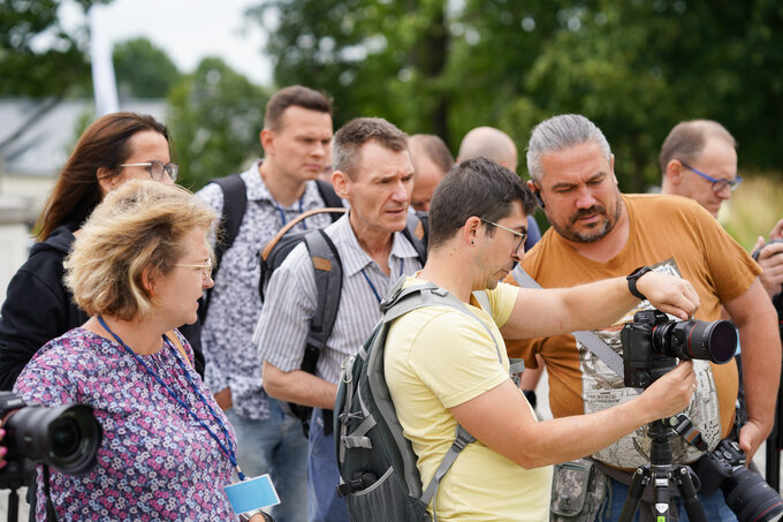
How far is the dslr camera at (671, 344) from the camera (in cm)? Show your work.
Edge pixels: (621, 343), (738, 343)
Actual size: about 33.7 cm
Size in the image = 738 - 621 = 117 px
Focal length: about 840 px
Distance from the camera = focal length * actual size / size in the image = 840 * 33.7 / 117 = 241.9 cm
